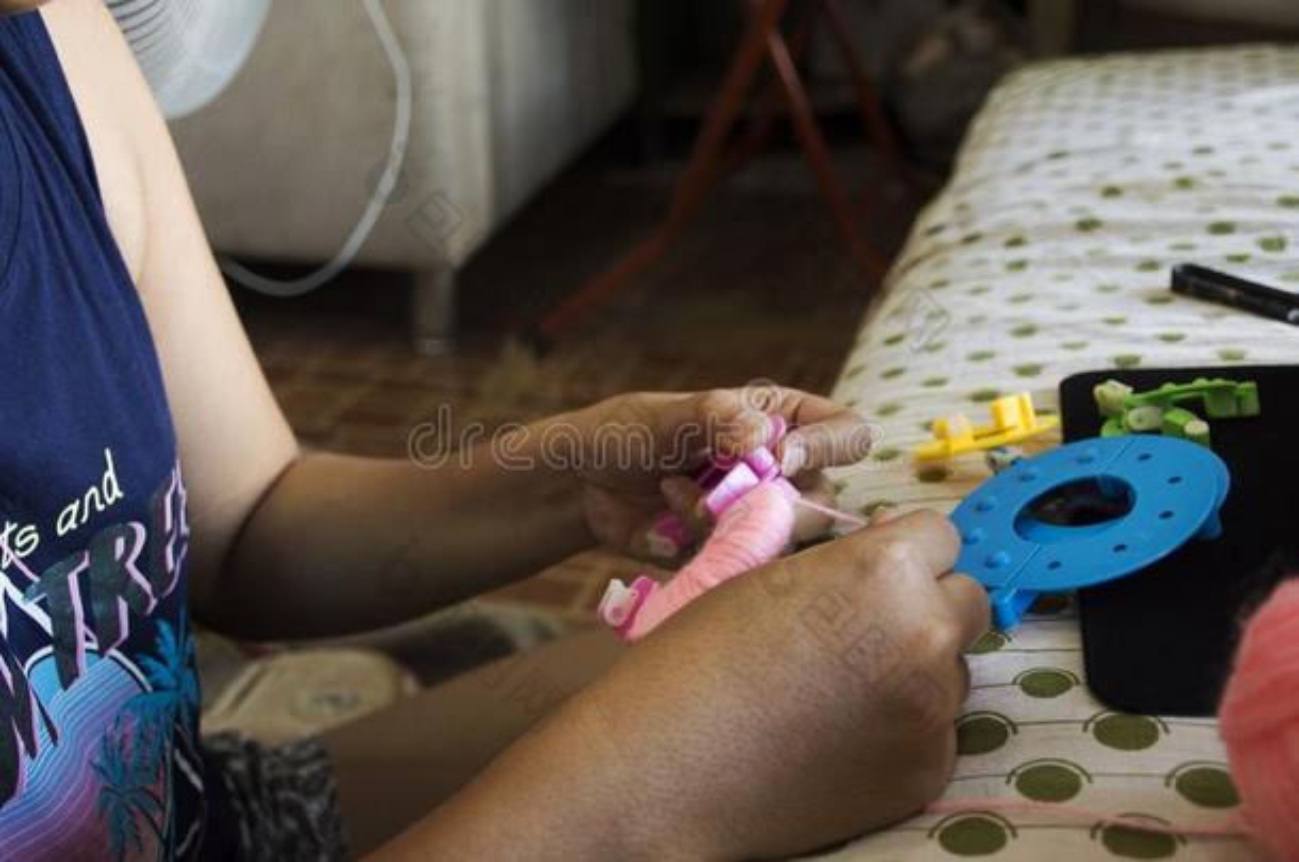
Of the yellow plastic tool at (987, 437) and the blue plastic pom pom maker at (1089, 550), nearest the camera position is the blue plastic pom pom maker.
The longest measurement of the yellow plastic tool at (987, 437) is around 5.6cm.
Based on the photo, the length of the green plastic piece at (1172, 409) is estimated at 5.9cm.
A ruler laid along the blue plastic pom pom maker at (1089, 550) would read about 9.7cm.
